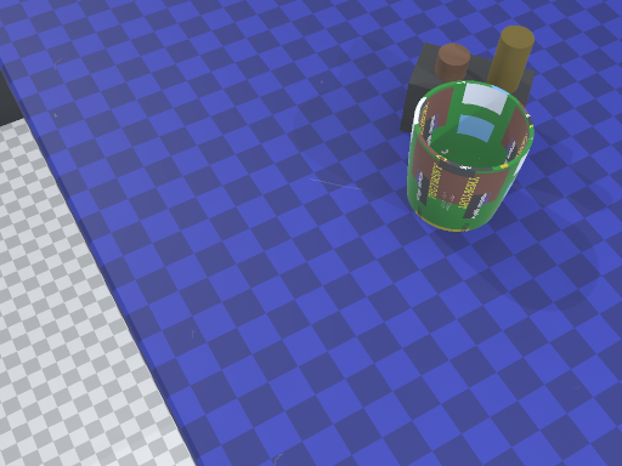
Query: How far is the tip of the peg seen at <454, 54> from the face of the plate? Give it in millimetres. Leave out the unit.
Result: 13
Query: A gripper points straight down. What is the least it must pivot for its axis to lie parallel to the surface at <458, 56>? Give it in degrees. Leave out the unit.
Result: 90
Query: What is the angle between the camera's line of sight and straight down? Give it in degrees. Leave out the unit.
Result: 34
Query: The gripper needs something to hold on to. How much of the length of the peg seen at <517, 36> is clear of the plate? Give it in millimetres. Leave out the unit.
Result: 33
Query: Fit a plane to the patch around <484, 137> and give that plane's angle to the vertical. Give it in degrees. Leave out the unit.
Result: 5
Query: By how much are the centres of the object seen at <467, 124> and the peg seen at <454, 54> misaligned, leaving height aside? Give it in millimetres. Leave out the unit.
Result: 55
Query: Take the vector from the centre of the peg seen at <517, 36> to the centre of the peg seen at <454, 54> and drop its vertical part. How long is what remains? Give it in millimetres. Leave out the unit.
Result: 29
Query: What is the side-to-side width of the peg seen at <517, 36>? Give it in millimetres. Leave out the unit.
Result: 17
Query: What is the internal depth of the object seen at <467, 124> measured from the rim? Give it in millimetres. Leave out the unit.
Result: 50
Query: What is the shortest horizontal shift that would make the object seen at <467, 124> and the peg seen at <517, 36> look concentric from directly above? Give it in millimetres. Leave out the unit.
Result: 54
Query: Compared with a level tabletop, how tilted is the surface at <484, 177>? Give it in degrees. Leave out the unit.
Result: 89
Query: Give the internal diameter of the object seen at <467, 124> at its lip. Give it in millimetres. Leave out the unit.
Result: 55
